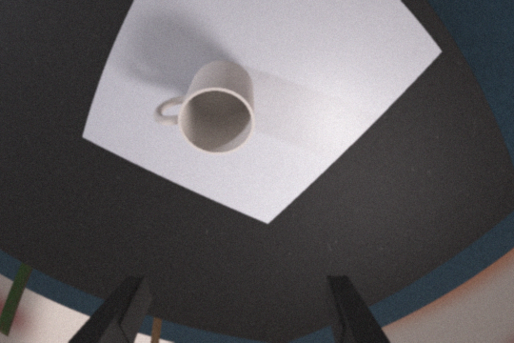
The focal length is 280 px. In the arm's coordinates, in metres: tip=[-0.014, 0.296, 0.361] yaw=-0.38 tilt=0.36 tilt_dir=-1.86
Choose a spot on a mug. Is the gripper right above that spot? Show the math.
Mug: pixel (214, 110)
Spot straight below the gripper: (241, 61)
Error right in the picture ~ -0.039 m
Error up in the picture ~ -0.060 m
Picture right, in the arm's axes = (cos(yaw), sin(yaw)) = (cos(-0.38), sin(-0.38)) = (0.929, -0.371)
Picture up, in the arm's axes = (-sin(yaw), cos(yaw)) = (0.371, 0.929)
Move = error right * picture right + error up * picture up = -0.039 * (0.929, -0.371) + (-0.060) * (0.371, 0.929) = (-0.058, -0.041) m
Goal = tip + move = (-0.014, 0.296) + (-0.058, -0.041) = (-0.072, 0.255) m
Length of the move = sqrt((-0.058)**2 + (-0.041)**2) = 0.071 m
Lined up (within 0.02 m)? 0.071 >= 0.02, so no
